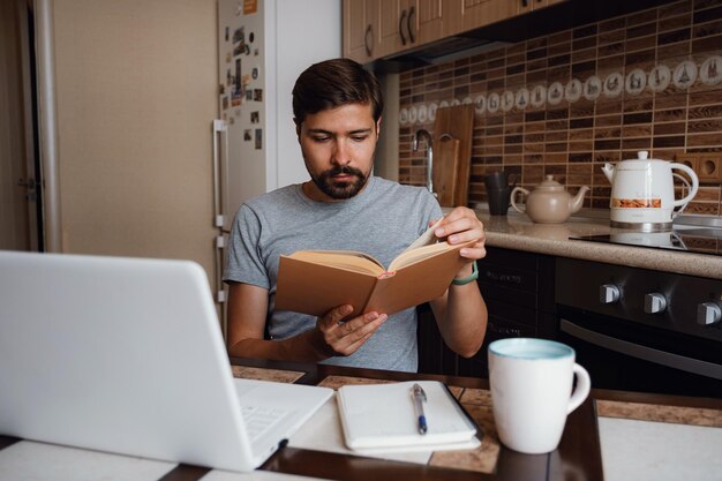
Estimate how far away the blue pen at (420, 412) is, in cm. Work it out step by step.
Edges: (416, 383), (425, 434)
Real span parallel to the image plane ≈ 5.8 cm
Span in pixels = √((425 − 416)² + (434 − 383)²) = 52 px
Focal length ≈ 670 px
Distance = focal length × real span ÷ span in pixels = 670 × 5.8 ÷ 52 = 74.7 cm
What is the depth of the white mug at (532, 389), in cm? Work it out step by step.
Edges: (538, 338), (538, 454)
Real span parallel to the image plane ≈ 11.0 cm
Span in pixels = 454 − 338 = 116 px
Distance = focal length × real span ÷ span in pixels = 670 × 11.0 ÷ 116 = 63.5 cm
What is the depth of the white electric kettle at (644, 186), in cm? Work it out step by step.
Edges: (606, 179), (698, 179)
Real span parallel to the image plane ≈ 25.6 cm
Span in pixels = 698 − 606 = 92 px
Distance = focal length × real span ÷ span in pixels = 670 × 25.6 ÷ 92 = 186.4 cm
